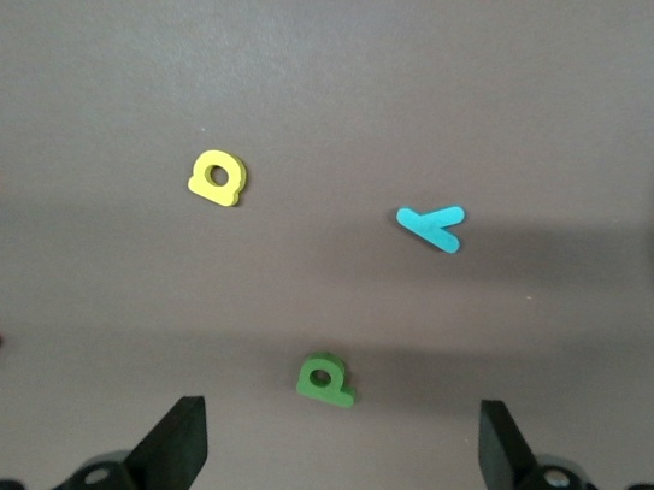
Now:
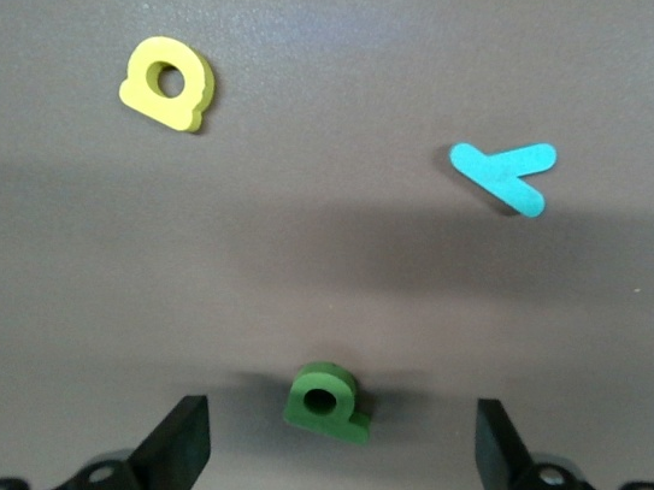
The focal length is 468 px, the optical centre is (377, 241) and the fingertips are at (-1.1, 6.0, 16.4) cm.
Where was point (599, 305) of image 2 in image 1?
[504, 308]
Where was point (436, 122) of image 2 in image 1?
[388, 193]
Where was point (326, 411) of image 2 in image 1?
[324, 384]
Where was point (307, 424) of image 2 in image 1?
[312, 393]
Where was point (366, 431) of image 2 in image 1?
[353, 397]
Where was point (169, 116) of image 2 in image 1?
[218, 197]
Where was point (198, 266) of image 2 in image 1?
[237, 290]
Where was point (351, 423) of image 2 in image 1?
[341, 392]
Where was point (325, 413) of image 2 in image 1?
[324, 386]
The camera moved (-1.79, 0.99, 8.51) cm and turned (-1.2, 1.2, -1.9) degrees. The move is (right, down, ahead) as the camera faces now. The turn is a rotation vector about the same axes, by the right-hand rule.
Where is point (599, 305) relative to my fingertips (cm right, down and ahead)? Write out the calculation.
Match in image 1: (504, 308)
Lens distortion: small
Corrected for the turn = (504, 308) rotated by (1.2, -1.2, 1.9) degrees = (491, 302)
Shift in x = 491 - 599 = -108 px
Pixels from centre = 491 - 377 = 114 px
Depth = (focal length * move right - pixels from centre * move ahead) / shift = (468 * (-1.79) - 114 * 8.51) / (-108) = (-837.72 - 970.14) / (-108) = -1807.86 / (-108) = 16.7 cm
Right of the camera = (x - centre x) * depth / focal length = (599 - 377) * 16.7 / 468 = 7.9 cm
Down from the camera = (y - centre y) * depth / focal length = (305 - 241) * 16.7 / 468 = 2.3 cm
Offset = (right, down, depth) - fingertips = (7.9, 2.3, 16.7) - (-1.1, 6.0, 16.4) = (9.0, -3.7, 0.3) cm
Is that point where the fingertips would close? no
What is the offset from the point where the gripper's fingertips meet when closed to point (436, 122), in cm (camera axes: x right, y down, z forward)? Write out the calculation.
Match in image 1: (388, 193)
Lens distortion: small
Corrected for the turn = (388, 193) rotated by (1.2, -1.2, 1.9) degrees = (380, 183)
Shift in y = 183 - 122 = 61 px
Pixels from centre = 183 - 241 = -58 px
Depth = (focal length * move down - pixels from centre * move ahead) / shift = (468 * 0.99 - (-58) * 8.51) / 61 = (463.32 - (-493.58)) / 61 = 956.9 / 61 = 15.7 cm
Right of the camera = (x - centre x) * depth / focal length = (436 - 377) * 15.7 / 468 = 2.0 cm
Down from the camera = (y - centre y) * depth / focal length = (122 - 241) * 15.7 / 468 = -4.0 cm
Offset = (right, down, depth) - fingertips = (2.0, -4.0, 15.7) - (-1.1, 6.0, 16.4) = (3.1, -10.0, -0.7) cm
Is that point where the fingertips would close? no
